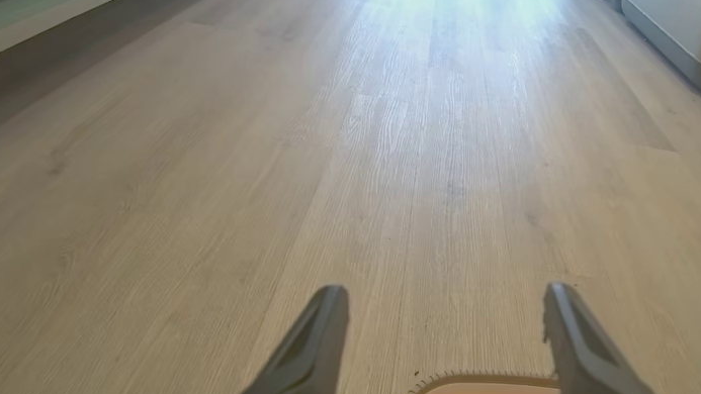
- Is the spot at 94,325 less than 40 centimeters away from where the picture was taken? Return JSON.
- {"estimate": false}
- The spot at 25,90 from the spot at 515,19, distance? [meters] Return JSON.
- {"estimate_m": 1.86}
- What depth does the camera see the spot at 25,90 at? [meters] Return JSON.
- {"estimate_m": 1.26}
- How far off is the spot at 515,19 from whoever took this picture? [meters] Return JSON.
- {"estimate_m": 2.25}
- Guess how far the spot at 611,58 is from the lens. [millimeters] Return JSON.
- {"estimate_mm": 1956}
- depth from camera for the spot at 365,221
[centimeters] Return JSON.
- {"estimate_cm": 93}
